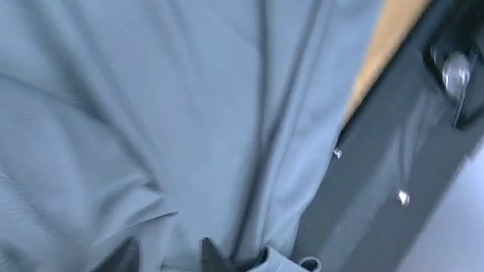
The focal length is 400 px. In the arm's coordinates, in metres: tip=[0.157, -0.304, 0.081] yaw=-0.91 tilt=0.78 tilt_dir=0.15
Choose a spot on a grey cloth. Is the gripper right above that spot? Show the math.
Grey cloth: at (62, 100)
Spot straight below the gripper: (115, 205)
Gap right in the picture ≈ -0.023 m
Gap up in the picture ≈ 0.053 m
Picture right, in the arm's axes = (cos(yaw), sin(yaw)) = (cos(-0.91), sin(-0.91)) = (0.614, -0.790)
Picture up, in the arm's axes = (-sin(yaw), cos(yaw)) = (0.790, 0.614)
Move = gap right · picture right + gap up · picture up = -0.023 · (0.614, -0.790) + 0.053 · (0.790, 0.614) = (0.028, 0.051) m
New position = tip + move = (0.157, -0.304) + (0.028, 0.051) = (0.185, -0.253) m
Distance to move = √(0.028² + 0.051²) = 0.058 m
Lined up (within 0.02 m)? 0.058 ≥ 0.02, so no
